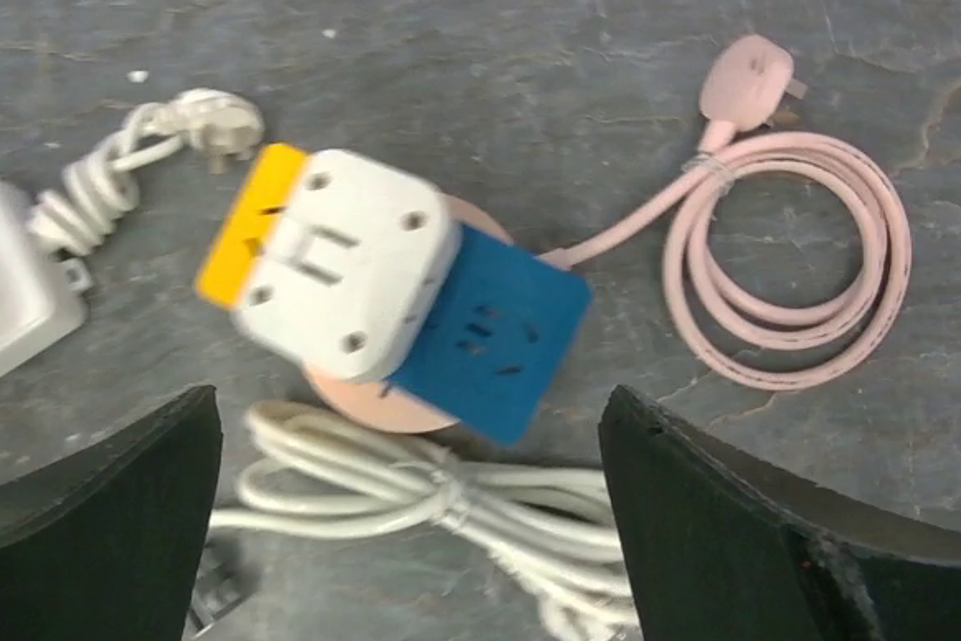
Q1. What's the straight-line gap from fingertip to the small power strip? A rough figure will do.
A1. 238 mm, roughly.

